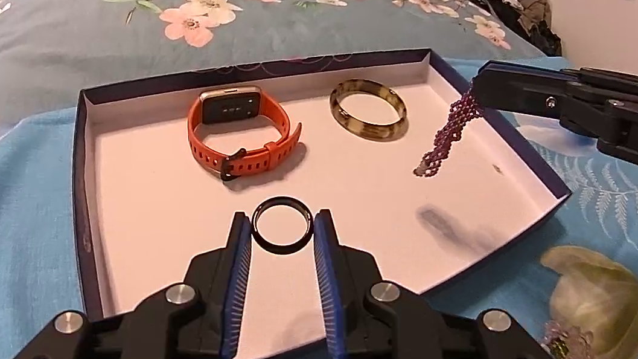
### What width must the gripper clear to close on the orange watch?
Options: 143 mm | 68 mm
68 mm

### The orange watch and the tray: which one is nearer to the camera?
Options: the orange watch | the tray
the tray

